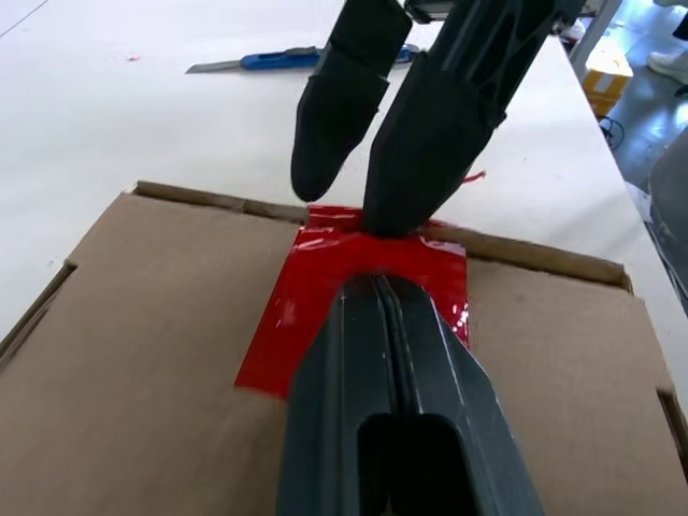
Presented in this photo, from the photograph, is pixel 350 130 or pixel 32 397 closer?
pixel 32 397

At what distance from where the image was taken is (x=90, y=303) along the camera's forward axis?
9.8 cm

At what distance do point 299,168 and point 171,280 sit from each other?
0.201 ft

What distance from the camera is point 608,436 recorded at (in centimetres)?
8.2

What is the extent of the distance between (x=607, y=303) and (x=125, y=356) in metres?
0.113

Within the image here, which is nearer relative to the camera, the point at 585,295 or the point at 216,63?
the point at 585,295

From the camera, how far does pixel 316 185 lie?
0.478 ft

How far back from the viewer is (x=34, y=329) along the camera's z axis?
0.093 m

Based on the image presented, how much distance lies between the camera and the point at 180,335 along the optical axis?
0.096m

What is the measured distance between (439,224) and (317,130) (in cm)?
5.4

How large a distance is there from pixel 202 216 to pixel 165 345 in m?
0.040

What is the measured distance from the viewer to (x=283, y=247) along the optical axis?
0.372 ft

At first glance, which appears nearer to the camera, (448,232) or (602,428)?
(602,428)

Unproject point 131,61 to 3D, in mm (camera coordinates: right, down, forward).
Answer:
(-135, -126, 268)

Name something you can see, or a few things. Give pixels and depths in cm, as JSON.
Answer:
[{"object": "blue cutter", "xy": [290, 58], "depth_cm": 26.8}]

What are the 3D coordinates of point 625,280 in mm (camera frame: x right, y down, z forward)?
(73, 6, 109)

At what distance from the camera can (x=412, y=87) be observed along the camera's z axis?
3.53 inches

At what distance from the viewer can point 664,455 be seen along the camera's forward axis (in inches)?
3.13
